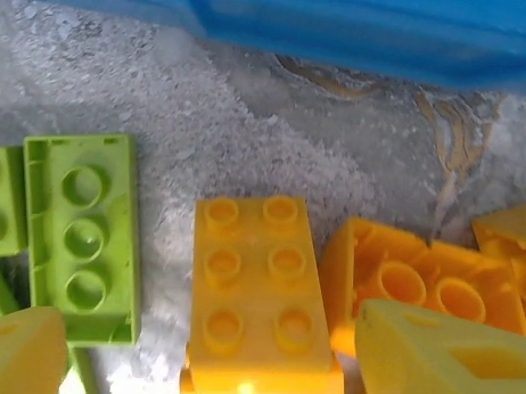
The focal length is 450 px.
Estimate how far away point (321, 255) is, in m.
0.14
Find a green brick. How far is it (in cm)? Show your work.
Pixel: (81, 177)
Opposite edges: (78, 136), (88, 344)
Size in the image = √((88 − 78)² + (344 − 136)²) = 208 px
Actual size ≈ 6.3 cm
Depth = focal length × actual size ÷ size in the image = 450 × 6.3 ÷ 208 = 13.6 cm
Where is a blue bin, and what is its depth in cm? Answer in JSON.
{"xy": [452, 0], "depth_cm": 8.1}
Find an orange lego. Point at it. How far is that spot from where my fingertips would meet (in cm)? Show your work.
Where the fingertips would meet: at (210, 323), depth ≈ 9.3 cm
Orange lego: at (261, 368), depth ≈ 9.7 cm
Forward = object depth − fingertip depth = 9.7 − 9.3 = 0.4 cm
Right of the fingertips ≈ 1.1 cm
Down from the fingertips ≈ 1.1 cm
Distance = √(forward² + right² + down²) = √(0.4² + 1.1² + 1.1²) = 1.6 cm
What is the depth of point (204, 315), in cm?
10.3
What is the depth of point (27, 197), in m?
0.13
